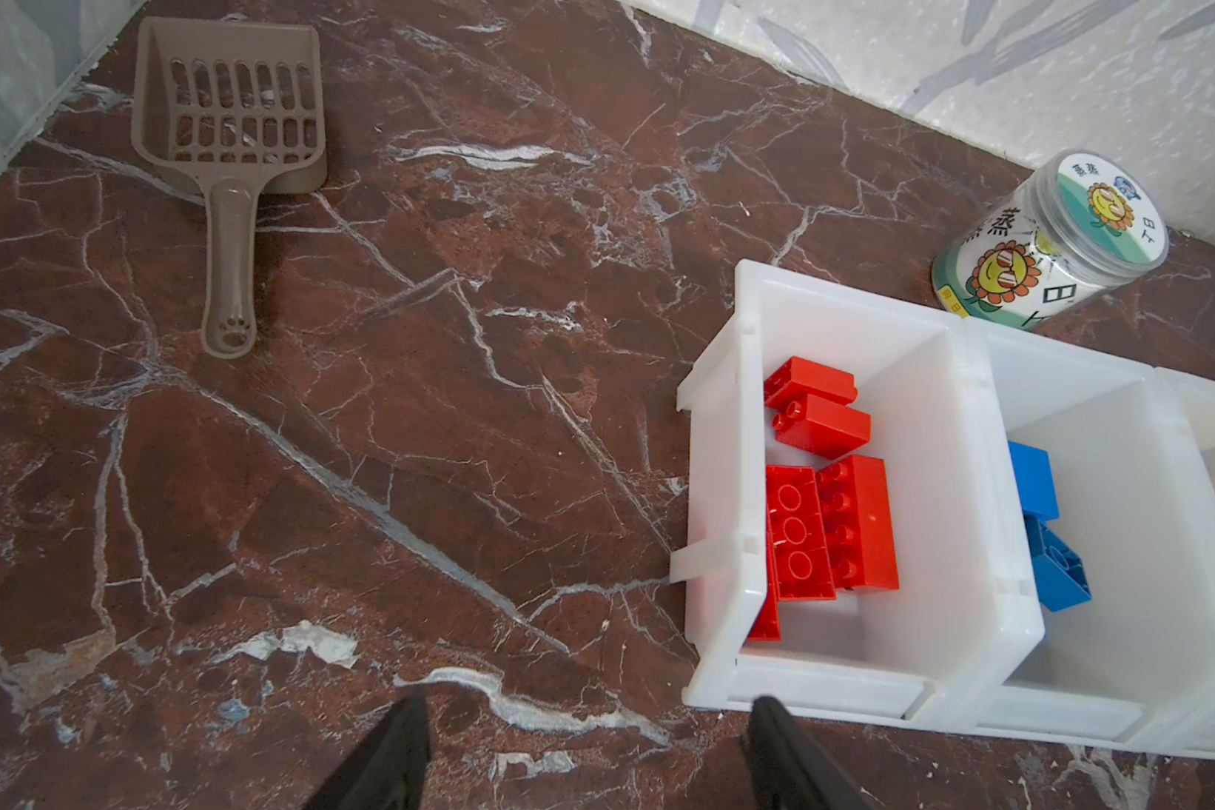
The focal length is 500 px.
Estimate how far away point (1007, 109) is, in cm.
44.6
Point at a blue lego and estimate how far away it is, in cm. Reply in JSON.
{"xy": [1031, 460], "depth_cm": 28.8}
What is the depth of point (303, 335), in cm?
25.8
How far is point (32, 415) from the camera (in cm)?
22.1
